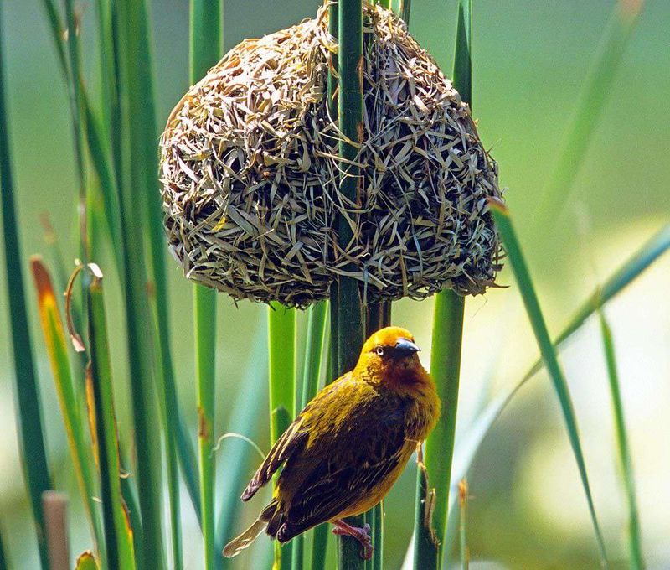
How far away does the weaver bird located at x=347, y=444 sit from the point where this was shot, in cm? 60.2
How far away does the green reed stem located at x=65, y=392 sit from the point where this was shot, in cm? 58.9
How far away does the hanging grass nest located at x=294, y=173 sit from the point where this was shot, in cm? 63.2
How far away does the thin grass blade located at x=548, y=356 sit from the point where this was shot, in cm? 51.4
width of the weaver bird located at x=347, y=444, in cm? 5.7
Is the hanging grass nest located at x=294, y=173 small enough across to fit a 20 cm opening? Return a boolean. True
